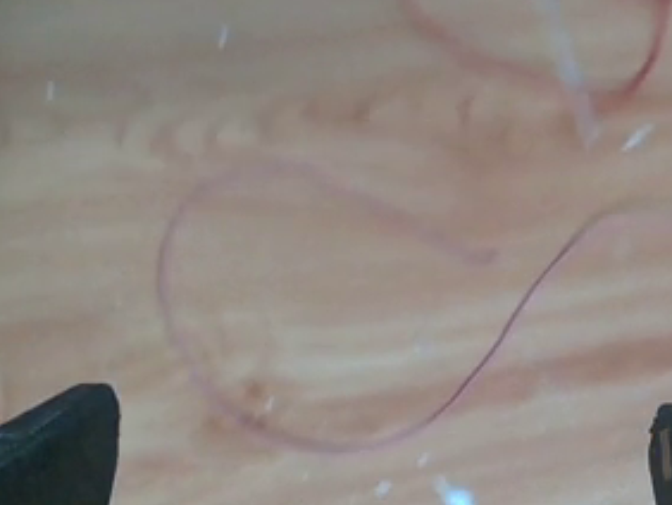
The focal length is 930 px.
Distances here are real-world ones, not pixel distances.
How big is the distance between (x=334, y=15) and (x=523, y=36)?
0.075 m

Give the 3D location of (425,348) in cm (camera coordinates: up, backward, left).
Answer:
(-3.6, -34.4, -3.3)

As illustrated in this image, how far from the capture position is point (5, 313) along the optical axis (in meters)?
0.323

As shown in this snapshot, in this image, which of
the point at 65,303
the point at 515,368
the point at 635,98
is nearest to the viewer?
the point at 65,303

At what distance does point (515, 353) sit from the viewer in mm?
349

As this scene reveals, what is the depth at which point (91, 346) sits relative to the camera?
326mm

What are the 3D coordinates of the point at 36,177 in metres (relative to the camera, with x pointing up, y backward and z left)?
(0.026, -0.332, 0.104)

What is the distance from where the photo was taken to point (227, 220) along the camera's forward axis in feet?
1.114

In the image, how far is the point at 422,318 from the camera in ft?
1.132

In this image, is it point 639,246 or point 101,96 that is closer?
point 101,96

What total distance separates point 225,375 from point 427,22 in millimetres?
155

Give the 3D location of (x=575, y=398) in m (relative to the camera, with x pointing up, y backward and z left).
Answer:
(-0.056, -0.350, -0.092)

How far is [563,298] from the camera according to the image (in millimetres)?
354

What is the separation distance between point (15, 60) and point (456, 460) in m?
0.213

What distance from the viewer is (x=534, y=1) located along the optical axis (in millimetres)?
370

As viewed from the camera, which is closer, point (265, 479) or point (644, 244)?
point (265, 479)

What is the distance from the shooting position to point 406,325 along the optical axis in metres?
0.344

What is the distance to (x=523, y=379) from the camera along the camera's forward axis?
34.8 centimetres

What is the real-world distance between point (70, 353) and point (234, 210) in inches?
2.99

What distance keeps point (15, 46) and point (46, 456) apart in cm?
24.9

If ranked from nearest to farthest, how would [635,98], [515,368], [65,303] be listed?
[65,303], [515,368], [635,98]

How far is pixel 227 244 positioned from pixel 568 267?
13.0cm
